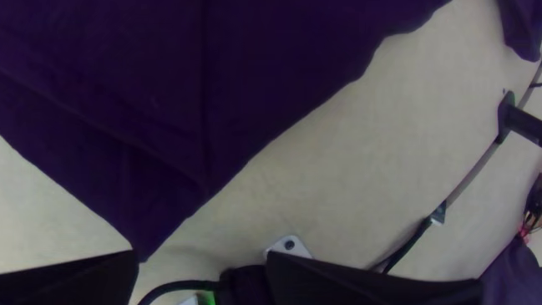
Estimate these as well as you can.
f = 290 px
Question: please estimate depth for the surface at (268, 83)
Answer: ~15.9 cm

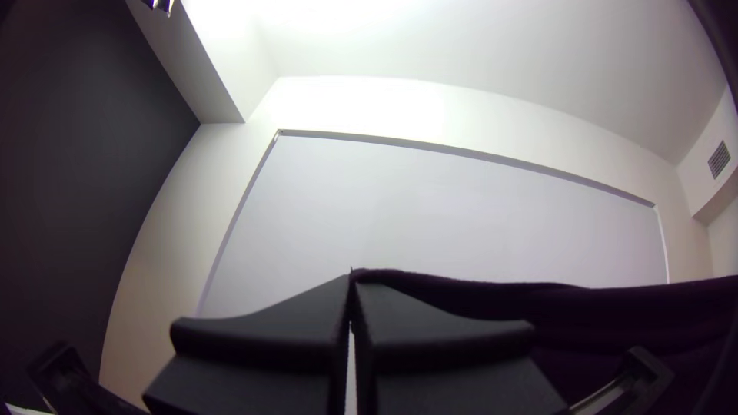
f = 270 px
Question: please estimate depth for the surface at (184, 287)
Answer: ~83.4 cm

